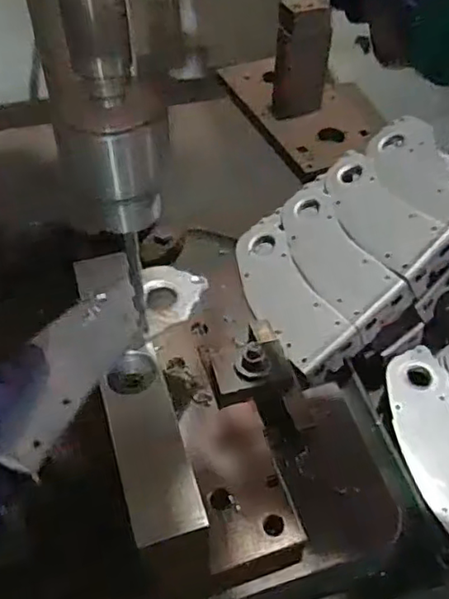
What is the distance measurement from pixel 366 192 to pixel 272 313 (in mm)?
160

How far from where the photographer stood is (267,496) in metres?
0.430

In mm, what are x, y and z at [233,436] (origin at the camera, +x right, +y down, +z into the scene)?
(7, 105, 459)

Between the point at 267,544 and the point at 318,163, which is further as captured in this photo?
the point at 318,163

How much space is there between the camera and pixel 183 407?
0.473 meters

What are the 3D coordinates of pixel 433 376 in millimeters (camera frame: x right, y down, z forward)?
(196, 72, 551)

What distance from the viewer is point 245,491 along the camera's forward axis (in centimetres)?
43.1

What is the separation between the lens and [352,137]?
2.758 feet

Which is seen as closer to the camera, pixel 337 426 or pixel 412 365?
pixel 337 426

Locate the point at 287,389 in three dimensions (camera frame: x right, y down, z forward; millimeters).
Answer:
(52, 74, 486)

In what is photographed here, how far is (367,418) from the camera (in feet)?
1.735

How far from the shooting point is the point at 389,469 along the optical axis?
496mm

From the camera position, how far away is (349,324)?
52.0cm

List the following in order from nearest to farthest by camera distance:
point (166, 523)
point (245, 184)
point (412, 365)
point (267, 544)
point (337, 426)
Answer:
point (166, 523) < point (267, 544) < point (337, 426) < point (412, 365) < point (245, 184)

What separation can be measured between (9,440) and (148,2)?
1107 mm

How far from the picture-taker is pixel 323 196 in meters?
0.616

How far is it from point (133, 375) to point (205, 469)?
103mm

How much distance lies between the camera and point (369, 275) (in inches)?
21.33

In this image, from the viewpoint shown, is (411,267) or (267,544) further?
(411,267)

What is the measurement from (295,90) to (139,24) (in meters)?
0.558

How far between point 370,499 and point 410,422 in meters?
0.090

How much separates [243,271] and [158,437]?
0.271 metres

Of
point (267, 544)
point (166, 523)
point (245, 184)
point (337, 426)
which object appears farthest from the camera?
point (245, 184)
